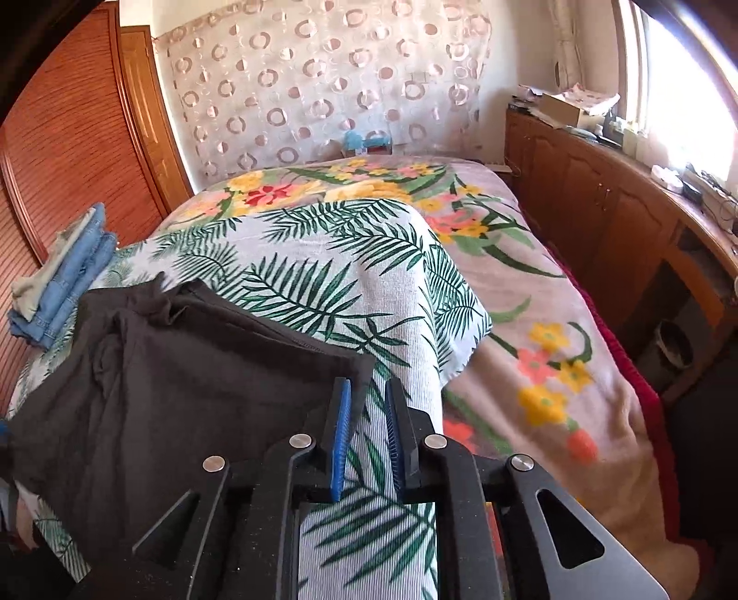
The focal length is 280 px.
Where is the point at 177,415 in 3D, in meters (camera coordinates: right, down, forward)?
(-0.100, 0.050, 0.128)

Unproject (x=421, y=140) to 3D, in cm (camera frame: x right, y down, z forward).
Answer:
(35.8, -117.9, 165.4)

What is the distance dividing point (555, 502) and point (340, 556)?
0.076 m

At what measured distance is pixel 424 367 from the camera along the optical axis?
5.32 inches

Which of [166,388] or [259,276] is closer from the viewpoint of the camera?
[166,388]

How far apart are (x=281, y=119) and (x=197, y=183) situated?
0.883m

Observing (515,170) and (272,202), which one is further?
(515,170)

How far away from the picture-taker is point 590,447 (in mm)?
297

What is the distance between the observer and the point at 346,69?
1347 millimetres

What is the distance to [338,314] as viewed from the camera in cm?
16.3

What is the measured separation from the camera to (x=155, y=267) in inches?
9.82

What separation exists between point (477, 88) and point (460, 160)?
0.830 m

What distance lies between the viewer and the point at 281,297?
0.585 ft

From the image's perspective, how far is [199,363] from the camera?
14.6cm

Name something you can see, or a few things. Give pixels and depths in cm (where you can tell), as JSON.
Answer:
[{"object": "wooden wardrobe", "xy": [68, 139]}, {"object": "floral blanket", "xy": [544, 323], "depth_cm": 45.7}]

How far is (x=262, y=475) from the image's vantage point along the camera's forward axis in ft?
0.206

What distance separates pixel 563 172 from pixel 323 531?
63.22 inches

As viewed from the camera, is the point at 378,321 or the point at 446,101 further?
the point at 446,101
